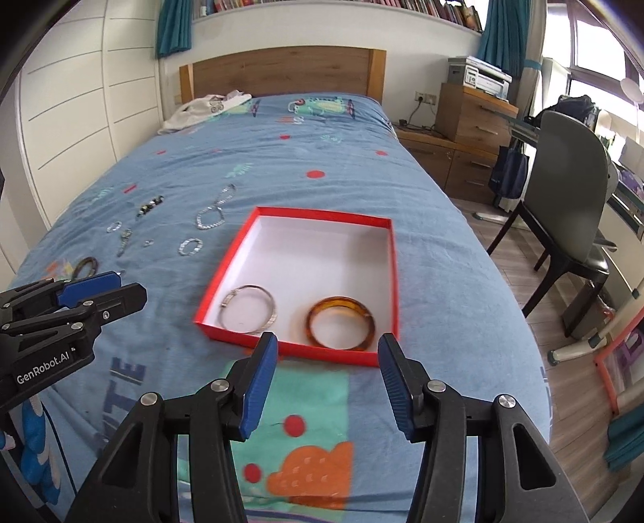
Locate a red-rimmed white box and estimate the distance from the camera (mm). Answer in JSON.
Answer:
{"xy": [322, 213], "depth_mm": 350}

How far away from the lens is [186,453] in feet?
0.536

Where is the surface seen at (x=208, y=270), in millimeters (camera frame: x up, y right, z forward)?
(6, -164, 314)

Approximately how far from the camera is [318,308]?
0.276m

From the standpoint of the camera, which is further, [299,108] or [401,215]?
[299,108]

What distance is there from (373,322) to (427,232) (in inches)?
8.57

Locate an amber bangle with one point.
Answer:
(342, 301)

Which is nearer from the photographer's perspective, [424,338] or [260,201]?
[424,338]

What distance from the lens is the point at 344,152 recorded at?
685 millimetres

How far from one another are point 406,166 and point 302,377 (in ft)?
2.155

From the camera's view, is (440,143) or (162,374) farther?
(440,143)

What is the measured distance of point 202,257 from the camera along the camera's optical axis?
331 millimetres

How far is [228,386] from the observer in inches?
2.82

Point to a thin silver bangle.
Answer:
(274, 310)

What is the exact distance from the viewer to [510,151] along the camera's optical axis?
1.073m

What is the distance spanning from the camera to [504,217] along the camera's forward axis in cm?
145.6

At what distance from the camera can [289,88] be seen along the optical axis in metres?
1.378

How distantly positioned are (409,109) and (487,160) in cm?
69.2

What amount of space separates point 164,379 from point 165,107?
91.54 inches

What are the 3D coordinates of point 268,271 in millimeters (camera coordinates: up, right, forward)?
(4, -78, 321)
